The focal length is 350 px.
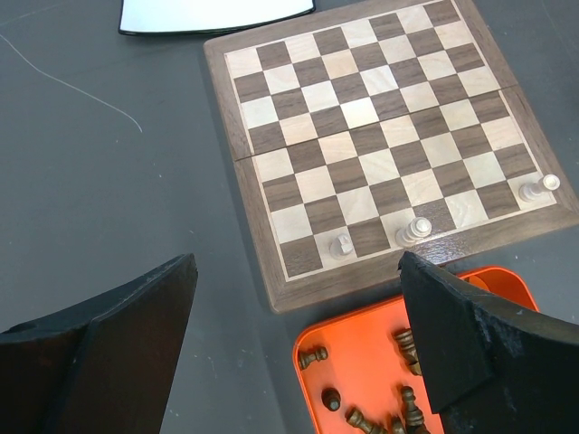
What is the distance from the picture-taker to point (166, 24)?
38.6 cm

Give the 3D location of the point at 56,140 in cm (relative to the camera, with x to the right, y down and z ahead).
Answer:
(-25.2, -8.2, 37.1)

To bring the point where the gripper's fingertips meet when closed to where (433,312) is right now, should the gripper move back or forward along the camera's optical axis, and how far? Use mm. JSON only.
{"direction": "back", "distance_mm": 39}

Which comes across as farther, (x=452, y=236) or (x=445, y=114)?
(x=445, y=114)

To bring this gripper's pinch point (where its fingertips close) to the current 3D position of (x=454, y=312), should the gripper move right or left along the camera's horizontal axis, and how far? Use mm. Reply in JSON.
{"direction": "right", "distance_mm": 43}

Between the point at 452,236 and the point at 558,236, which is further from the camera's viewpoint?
the point at 558,236

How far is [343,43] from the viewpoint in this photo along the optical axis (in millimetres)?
363

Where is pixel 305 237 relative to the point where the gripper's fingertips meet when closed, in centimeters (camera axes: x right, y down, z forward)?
(0.9, -0.2, 16.1)

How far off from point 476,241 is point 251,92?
0.252 m

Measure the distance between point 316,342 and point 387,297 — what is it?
0.247 feet

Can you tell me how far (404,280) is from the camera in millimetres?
142

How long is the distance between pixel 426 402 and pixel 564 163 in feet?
0.882

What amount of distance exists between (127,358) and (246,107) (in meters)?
0.293

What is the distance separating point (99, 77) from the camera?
390 mm

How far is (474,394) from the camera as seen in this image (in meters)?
0.086

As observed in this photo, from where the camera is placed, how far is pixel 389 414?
29.1 cm

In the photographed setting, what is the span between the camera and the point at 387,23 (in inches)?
14.50

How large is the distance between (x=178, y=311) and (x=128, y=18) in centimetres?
38.7

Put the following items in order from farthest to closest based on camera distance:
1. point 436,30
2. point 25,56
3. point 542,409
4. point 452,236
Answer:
point 25,56
point 436,30
point 452,236
point 542,409

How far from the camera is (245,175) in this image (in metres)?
0.327

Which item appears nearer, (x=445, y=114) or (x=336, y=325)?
(x=336, y=325)

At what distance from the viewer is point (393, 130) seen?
33.5 centimetres

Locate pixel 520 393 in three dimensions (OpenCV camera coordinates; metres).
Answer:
(0.044, 0.034, 0.068)

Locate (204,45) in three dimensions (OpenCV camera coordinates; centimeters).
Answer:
(-9.5, -18.2, 37.1)

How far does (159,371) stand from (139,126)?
1.056 ft

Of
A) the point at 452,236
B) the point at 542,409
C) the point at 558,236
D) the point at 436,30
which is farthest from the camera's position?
the point at 436,30

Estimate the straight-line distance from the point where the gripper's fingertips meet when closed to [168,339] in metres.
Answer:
0.057
